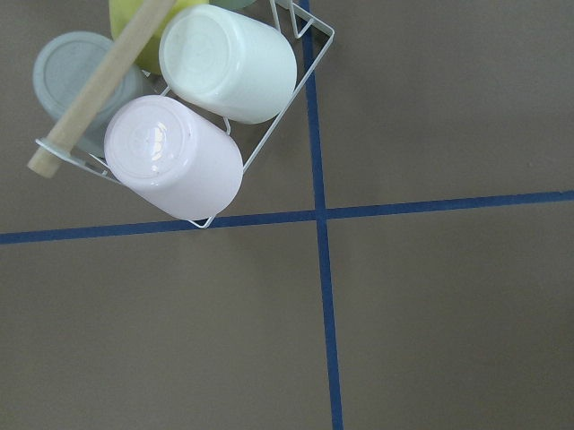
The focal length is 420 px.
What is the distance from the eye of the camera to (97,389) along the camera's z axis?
1.269 ft

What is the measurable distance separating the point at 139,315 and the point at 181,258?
0.217ft

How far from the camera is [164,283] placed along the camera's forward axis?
0.394 m

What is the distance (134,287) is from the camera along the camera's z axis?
39.3cm

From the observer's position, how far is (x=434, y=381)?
390 mm

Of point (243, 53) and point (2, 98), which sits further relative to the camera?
point (2, 98)

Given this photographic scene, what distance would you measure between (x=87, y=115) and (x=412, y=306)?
315mm

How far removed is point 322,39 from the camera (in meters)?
0.411

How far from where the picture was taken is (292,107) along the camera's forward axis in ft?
1.334

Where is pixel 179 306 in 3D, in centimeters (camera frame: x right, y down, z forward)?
(-10.1, 8.4, 39.3)

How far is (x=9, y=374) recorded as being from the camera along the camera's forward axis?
38.7 centimetres

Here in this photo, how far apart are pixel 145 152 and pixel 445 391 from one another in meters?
0.339

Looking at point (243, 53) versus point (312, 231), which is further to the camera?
point (312, 231)

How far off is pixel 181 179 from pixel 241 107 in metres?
0.069

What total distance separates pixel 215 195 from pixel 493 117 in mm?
290

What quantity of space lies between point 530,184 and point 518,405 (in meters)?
0.210

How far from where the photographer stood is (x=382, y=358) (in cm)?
39.1

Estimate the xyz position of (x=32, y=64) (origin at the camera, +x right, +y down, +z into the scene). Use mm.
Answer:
(-249, -150, 406)

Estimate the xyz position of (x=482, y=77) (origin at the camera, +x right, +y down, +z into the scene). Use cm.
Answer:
(19.3, -13.8, 41.1)

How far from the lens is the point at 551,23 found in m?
0.415

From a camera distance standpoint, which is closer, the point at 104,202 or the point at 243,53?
the point at 243,53
